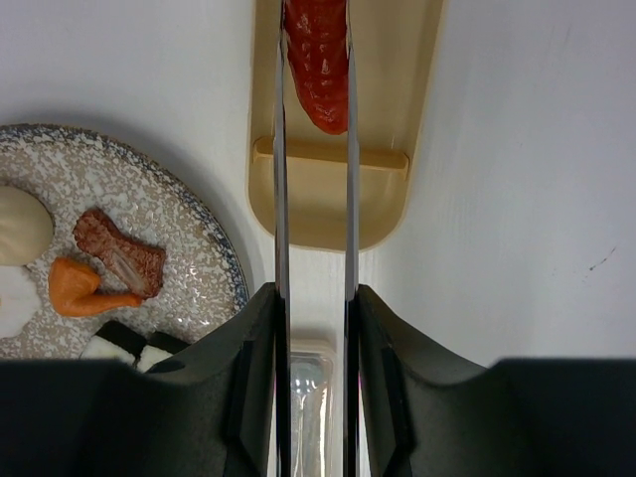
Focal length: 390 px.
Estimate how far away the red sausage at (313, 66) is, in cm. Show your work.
Actual size ≈ 2.6 cm
Edges: (291, 67), (347, 66)
Apparent size = √((347 − 291)² + (67 − 66)²) = 56 px
Distance = focal length × actual size / apparent size = 390 × 2.6 / 56 = 18.1 cm
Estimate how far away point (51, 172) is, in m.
0.280
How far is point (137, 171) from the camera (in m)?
0.272
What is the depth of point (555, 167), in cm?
26.8
